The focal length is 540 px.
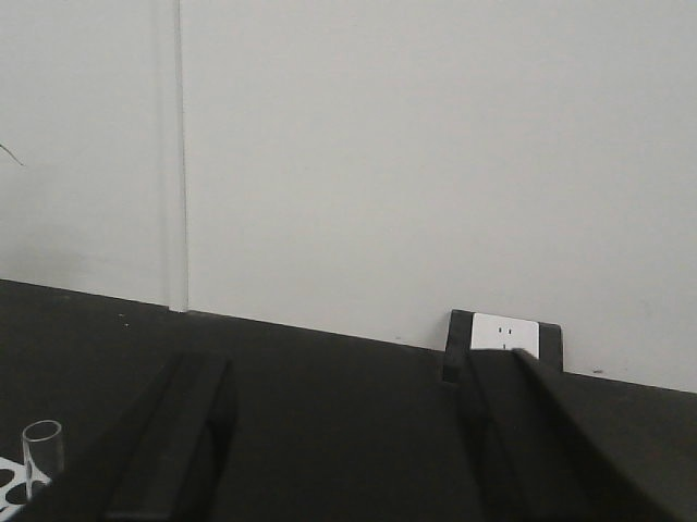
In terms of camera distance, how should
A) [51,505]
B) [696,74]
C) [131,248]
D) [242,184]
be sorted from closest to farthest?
[51,505], [696,74], [242,184], [131,248]

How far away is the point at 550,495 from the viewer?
7.5 cm

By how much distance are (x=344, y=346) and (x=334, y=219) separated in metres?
0.19

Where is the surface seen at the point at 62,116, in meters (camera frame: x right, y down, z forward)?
(-0.461, -0.207, 0.871)

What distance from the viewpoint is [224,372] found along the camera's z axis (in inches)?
4.25

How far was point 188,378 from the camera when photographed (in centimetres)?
10.5

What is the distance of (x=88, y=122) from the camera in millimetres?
861

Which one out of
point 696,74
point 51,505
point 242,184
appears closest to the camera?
point 51,505

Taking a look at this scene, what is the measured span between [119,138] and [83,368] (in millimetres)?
364

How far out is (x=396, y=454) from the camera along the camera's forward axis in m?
0.56

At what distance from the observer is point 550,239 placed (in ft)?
2.39

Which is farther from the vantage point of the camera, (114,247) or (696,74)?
(114,247)

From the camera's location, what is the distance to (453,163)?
0.73 metres

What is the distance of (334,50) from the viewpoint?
0.74 m

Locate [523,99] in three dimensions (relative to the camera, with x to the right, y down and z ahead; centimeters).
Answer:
(22.3, -18.7, 69.3)

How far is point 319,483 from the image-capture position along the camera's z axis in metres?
0.52

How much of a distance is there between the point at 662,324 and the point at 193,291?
0.69m

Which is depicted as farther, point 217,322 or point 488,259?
point 217,322

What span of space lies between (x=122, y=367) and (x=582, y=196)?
2.094 ft

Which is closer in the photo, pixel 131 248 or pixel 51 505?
pixel 51 505

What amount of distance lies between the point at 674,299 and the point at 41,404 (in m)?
0.78

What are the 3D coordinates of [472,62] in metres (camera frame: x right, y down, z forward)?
(0.159, -0.237, 0.698)

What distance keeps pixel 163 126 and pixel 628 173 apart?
0.66 metres
